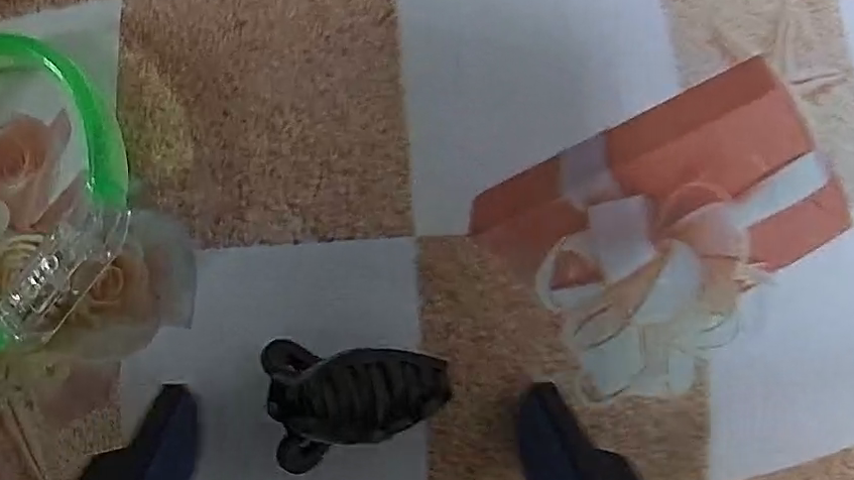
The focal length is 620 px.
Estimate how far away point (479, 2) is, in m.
0.13
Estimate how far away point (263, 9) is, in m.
0.14
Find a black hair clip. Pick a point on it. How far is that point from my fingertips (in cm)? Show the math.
Where the fingertips would meet: at (361, 411), depth ≈ 12.9 cm
Black hair clip: at (358, 395), depth ≈ 11.0 cm
Ahead = object depth - fingertip depth = 11.0 - 12.9 = -1.9 cm
Right of the fingertips ≈ -0.1 cm
Down from the fingertips ≈ -0.9 cm
Straight-line distance = √(ahead² + right² + down²) = √((-1.9)² + (-0.1)² + (-0.9)²) = 2.1 cm
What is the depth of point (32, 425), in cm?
12.8
